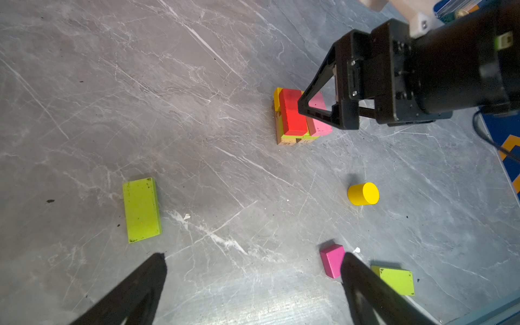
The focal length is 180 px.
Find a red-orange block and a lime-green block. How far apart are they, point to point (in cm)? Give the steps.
Red-orange block: at (295, 122), depth ≈ 24.6 cm
Lime-green block: at (139, 193), depth ≈ 20.2 cm
Difference across the image ≈ 19.9 cm
Depth difference = 24.6 − 20.2 = 4.4 cm
Distance = √(difference across the image² + depth difference²) = √(19.9² + 4.4²) = 20.4 cm
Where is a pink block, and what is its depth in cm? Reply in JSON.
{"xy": [333, 254], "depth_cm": 24.5}
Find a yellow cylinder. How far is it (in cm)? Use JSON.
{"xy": [363, 193], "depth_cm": 26.5}
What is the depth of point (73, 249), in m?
0.186
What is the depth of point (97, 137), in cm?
21.7
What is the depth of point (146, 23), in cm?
27.3
